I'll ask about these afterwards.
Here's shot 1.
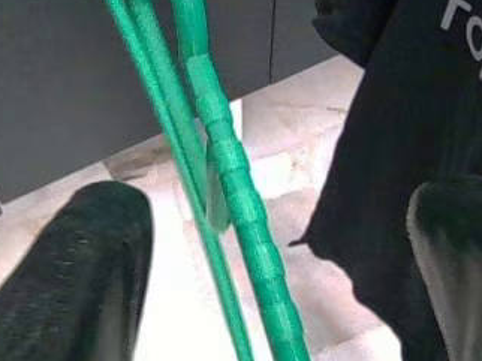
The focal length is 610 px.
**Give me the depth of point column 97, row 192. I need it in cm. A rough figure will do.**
approximately 9 cm

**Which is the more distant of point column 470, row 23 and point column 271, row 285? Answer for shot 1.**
point column 470, row 23

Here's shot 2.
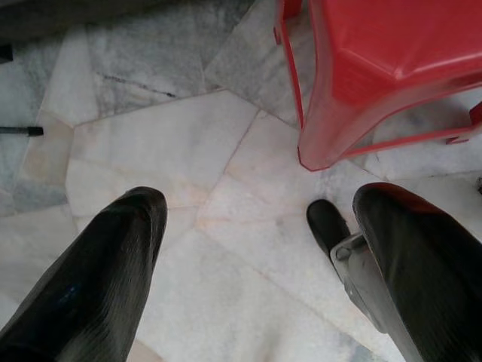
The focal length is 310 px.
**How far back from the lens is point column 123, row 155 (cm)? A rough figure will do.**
approximately 75 cm

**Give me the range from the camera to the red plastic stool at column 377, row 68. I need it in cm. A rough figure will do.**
approximately 22 cm

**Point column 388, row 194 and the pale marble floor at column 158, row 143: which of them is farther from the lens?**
the pale marble floor at column 158, row 143

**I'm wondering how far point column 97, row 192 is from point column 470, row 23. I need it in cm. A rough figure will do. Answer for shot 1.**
approximately 32 cm

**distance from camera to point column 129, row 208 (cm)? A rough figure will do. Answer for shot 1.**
approximately 9 cm

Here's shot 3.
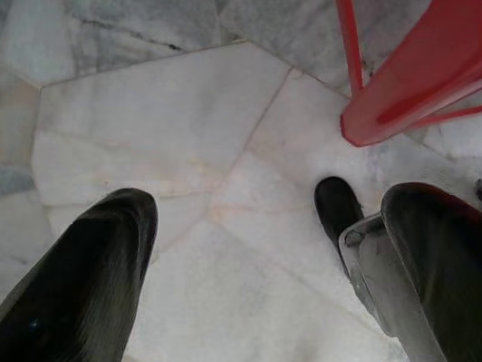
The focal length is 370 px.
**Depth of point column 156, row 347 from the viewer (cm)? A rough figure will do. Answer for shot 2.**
approximately 73 cm

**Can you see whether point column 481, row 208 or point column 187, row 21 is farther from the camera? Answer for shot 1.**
point column 187, row 21

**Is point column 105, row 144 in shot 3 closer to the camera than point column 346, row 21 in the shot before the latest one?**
nope

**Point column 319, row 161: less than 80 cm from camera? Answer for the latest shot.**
yep

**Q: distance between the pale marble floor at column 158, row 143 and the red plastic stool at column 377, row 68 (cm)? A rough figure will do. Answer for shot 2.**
approximately 59 cm

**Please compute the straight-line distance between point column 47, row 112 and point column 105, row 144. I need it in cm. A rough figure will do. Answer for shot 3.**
approximately 13 cm

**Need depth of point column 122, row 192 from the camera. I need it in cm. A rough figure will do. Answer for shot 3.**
approximately 10 cm

